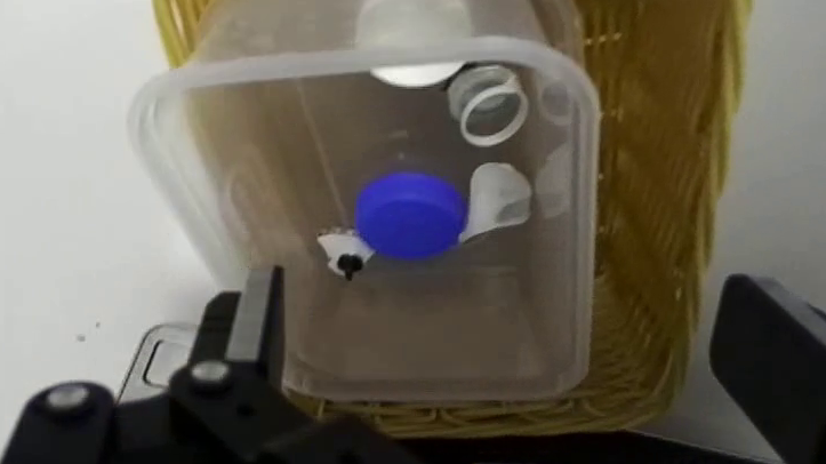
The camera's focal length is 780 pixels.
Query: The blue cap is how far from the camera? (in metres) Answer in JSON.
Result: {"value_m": 0.275}
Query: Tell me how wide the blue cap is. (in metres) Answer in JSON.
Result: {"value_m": 0.039}
